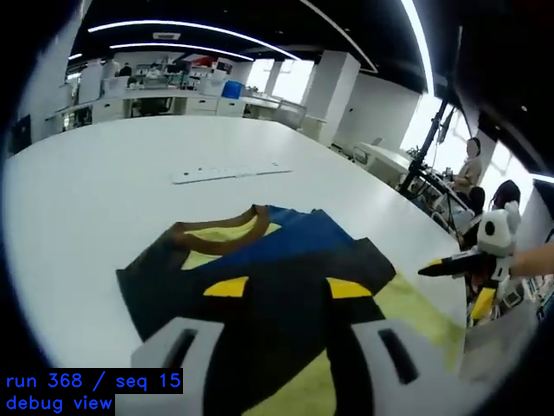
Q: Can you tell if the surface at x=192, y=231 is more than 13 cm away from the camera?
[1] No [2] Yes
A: 2
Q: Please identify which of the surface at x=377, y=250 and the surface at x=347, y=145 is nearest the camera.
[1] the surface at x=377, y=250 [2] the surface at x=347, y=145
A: 1
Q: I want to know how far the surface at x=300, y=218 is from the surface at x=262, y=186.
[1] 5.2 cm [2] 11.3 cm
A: 2
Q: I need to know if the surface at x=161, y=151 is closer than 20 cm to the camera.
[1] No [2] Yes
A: 1
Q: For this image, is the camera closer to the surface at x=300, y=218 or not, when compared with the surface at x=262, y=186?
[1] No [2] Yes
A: 2
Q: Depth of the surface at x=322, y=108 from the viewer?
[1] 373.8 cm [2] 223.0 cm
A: 1
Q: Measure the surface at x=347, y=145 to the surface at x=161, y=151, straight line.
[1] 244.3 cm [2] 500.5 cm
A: 2
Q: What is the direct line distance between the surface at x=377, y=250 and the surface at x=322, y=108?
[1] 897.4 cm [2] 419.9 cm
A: 2
